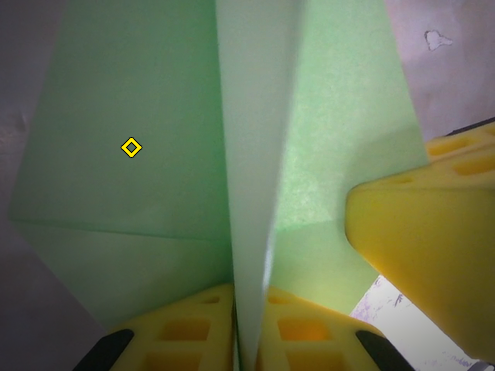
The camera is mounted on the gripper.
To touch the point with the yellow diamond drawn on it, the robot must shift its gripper 27 millimeters left, 49 millimeters up and 0 millimeters back.
